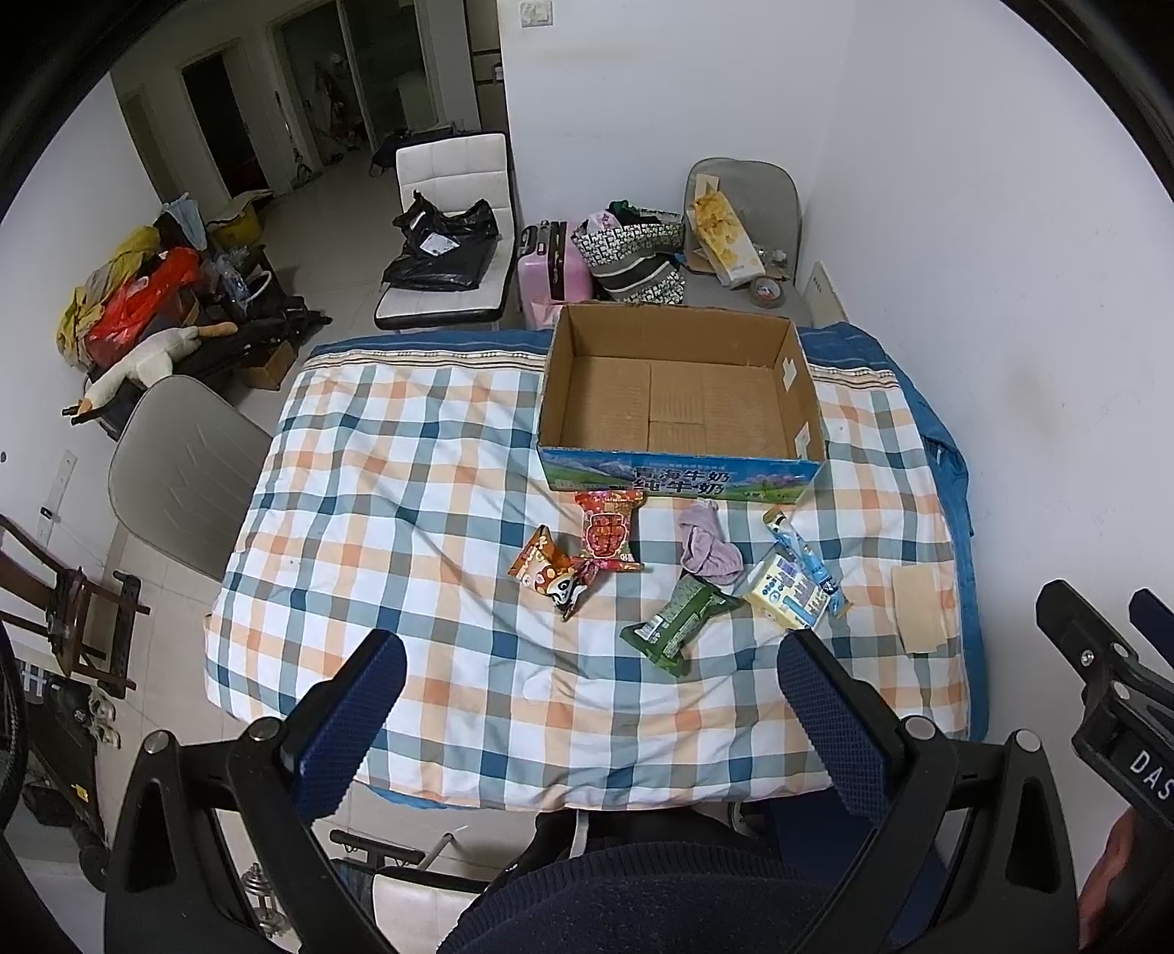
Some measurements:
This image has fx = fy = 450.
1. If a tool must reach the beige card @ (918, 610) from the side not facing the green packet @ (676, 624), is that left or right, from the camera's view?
Right.
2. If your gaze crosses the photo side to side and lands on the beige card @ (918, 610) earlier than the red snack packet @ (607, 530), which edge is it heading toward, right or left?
Left.
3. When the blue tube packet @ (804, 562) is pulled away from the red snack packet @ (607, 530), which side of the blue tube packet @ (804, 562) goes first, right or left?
Right.
